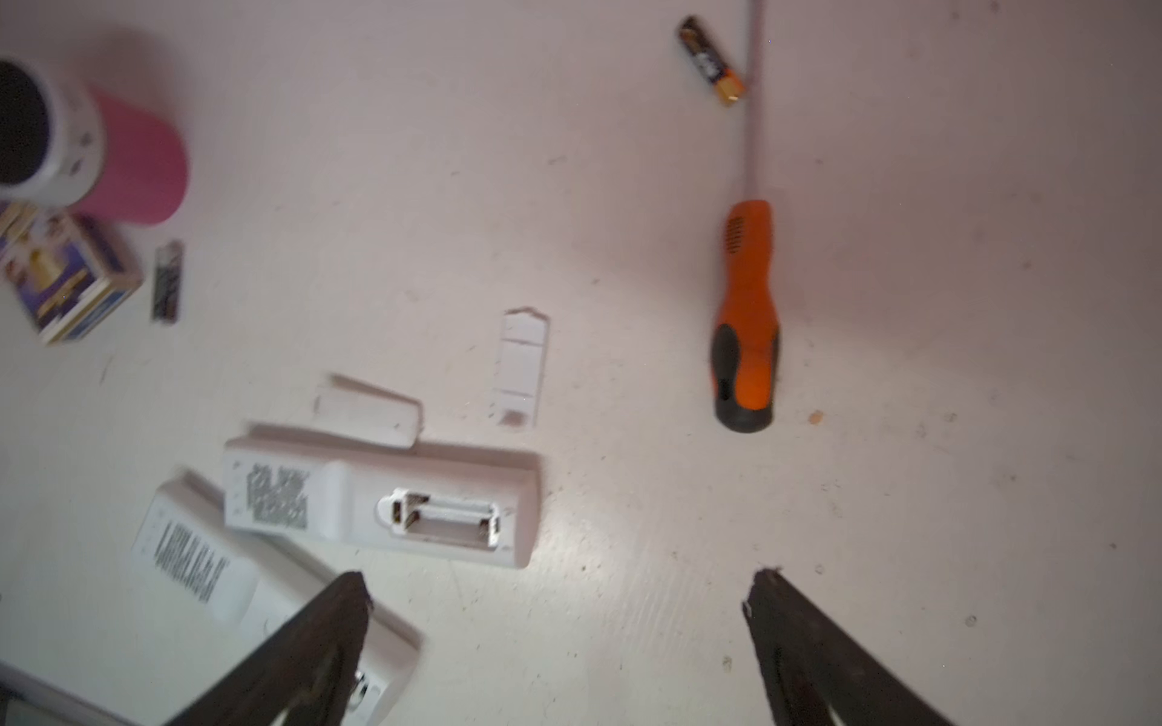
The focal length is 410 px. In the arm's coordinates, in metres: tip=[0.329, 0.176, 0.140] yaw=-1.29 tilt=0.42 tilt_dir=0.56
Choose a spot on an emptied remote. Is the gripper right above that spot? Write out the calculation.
Emptied remote: pixel (351, 497)
Going straight down, the gripper lands at: (584, 443)
Offset right in the image ≈ -0.124 m
Offset up in the image ≈ -0.026 m
Image right, in the arm's axes = (cos(yaw), sin(yaw)) = (cos(-1.29), sin(-1.29)) = (0.277, -0.961)
Image up, in the arm's axes = (-sin(yaw), cos(yaw)) = (0.961, 0.277)
Move = offset right × image right + offset up × image up = -0.124 × (0.277, -0.961) + (-0.026) × (0.961, 0.277) = (-0.059, 0.112) m
Target = tip + move = (0.329, 0.176) + (-0.059, 0.112) = (0.270, 0.288) m
Distance to move = √((-0.059)² + 0.112²) = 0.127 m
Lined up (within 0.02 m)? 0.127 ≥ 0.02, so no
